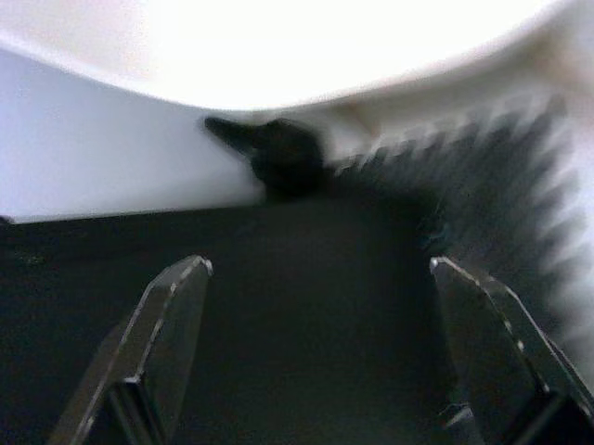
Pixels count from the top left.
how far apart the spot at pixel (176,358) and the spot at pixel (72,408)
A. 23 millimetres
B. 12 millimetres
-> A
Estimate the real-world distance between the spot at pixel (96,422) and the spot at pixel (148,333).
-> 17 millimetres
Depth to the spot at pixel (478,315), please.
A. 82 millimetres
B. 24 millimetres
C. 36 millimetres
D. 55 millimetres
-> A
